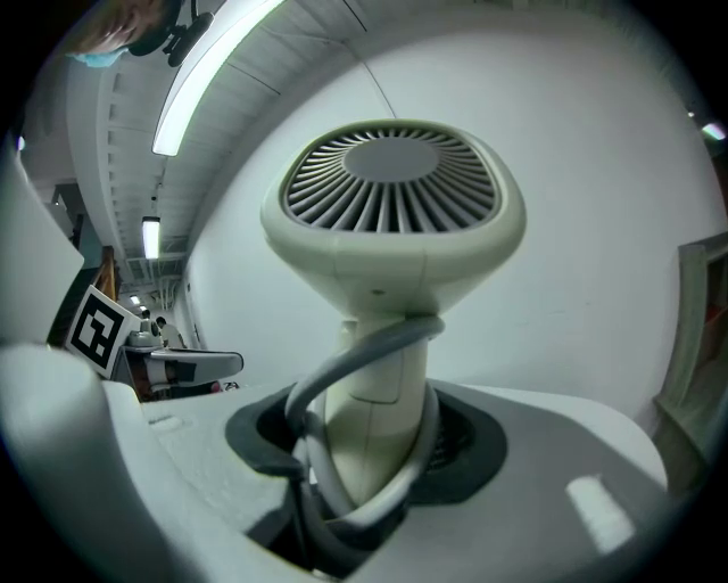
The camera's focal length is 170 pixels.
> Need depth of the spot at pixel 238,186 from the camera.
About 101.0 centimetres.
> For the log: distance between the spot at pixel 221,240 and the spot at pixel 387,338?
About 176.7 centimetres.
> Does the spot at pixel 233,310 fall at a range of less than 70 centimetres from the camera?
No.
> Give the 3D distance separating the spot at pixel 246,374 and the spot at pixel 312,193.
About 178.0 centimetres.
